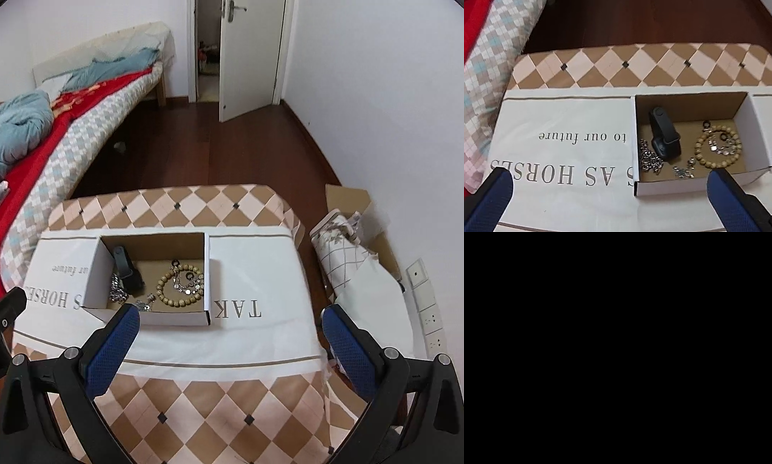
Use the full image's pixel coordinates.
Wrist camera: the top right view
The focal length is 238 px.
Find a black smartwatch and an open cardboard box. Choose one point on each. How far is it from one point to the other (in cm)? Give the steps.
Black smartwatch: at (665, 133), depth ≈ 31.1 cm
Open cardboard box: at (758, 135), depth ≈ 28.1 cm
Difference in the image plane ≈ 13.2 cm
Depth difference = 31.1 - 28.1 = 3.0 cm
Distance = sqrt(difference in the image plane^2 + depth difference^2) = sqrt(13.2^2 + 3.0^2) = 13.5 cm
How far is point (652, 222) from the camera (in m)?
0.286
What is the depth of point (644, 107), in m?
0.342
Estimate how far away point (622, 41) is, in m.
1.174
